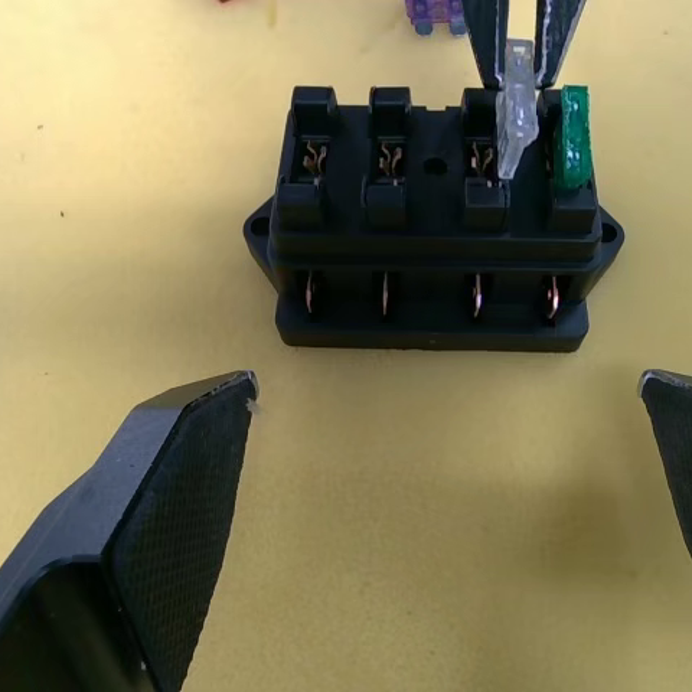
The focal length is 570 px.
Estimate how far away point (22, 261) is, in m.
0.130
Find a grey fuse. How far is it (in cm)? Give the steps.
Position in the image: (518, 124)
Edge pixels: (517, 39), (517, 169)
Size in the image = 169 - 39 = 130 px
True size ≈ 2.0 cm
Distance from the camera = focal length · true size / size in the image = 570 · 2.0 / 130 = 8.8 cm
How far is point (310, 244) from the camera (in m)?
0.102
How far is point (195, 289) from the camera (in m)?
0.126
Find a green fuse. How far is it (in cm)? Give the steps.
Position in the image: (573, 139)
Edge pixels: (573, 85), (573, 189)
Size in the image = 189 - 85 = 104 px
True size ≈ 1.8 cm
Distance from the camera = focal length · true size / size in the image = 570 · 1.8 / 104 = 9.9 cm
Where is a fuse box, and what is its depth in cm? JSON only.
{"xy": [431, 231], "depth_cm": 10.0}
